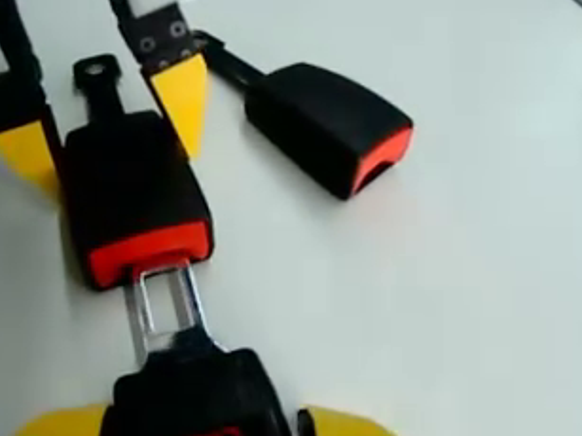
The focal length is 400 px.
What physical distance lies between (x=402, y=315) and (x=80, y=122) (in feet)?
0.605

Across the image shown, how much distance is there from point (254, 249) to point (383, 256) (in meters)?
0.057

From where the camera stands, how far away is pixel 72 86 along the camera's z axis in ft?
0.670

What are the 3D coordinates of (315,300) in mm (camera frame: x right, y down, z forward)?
(10, 32, 155)

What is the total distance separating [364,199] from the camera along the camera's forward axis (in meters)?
0.189

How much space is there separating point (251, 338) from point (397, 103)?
0.172m

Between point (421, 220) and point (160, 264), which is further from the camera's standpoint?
point (421, 220)

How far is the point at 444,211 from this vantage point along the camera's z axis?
0.641ft

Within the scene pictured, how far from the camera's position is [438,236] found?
185mm

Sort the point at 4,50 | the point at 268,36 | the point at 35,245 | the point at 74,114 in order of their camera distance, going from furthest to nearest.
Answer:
the point at 268,36 > the point at 74,114 > the point at 35,245 > the point at 4,50

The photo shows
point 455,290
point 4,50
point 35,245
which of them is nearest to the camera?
point 4,50

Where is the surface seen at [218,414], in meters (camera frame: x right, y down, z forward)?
(-0.018, 0.056, 0.103)

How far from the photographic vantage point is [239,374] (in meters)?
0.112

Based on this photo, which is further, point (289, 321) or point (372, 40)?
point (372, 40)

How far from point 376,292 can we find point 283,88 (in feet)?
0.337

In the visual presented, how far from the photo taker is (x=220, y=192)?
0.176 m

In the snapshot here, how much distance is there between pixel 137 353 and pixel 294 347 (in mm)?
57

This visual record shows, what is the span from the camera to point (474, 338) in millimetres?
158

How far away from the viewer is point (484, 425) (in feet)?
0.449

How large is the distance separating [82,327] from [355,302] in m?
0.106

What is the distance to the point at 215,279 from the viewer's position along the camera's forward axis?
152mm

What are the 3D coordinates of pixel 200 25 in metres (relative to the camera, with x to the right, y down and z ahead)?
(-0.058, -0.139, 0.259)

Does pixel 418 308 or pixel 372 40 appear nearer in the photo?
pixel 418 308
